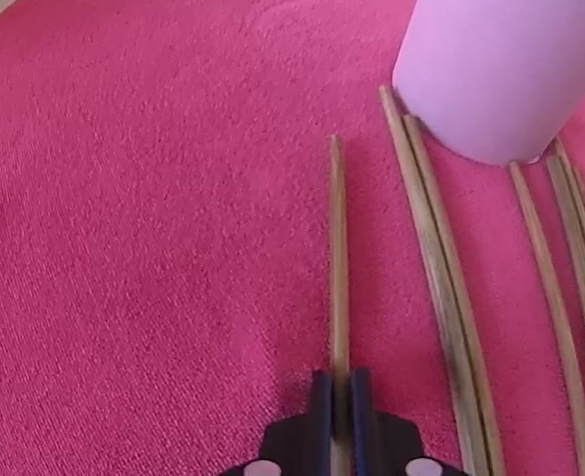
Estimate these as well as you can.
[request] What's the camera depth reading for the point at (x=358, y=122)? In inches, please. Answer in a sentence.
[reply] It's about 7.1 inches away.
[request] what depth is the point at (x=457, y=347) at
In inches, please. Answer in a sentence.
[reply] That's 5.1 inches.
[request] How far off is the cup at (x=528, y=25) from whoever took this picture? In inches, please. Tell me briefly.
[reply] Looks like 4.7 inches.
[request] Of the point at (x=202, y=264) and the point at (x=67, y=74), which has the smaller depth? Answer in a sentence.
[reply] That would be the point at (x=202, y=264).
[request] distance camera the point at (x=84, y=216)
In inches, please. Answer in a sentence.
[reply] That's 5.9 inches.
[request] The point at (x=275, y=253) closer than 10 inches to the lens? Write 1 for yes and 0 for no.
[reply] 1
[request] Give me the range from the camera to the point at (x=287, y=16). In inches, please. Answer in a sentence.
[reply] I'd say 8.4 inches.
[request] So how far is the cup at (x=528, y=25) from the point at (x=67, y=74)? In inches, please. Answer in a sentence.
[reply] It comes to 7.6 inches.
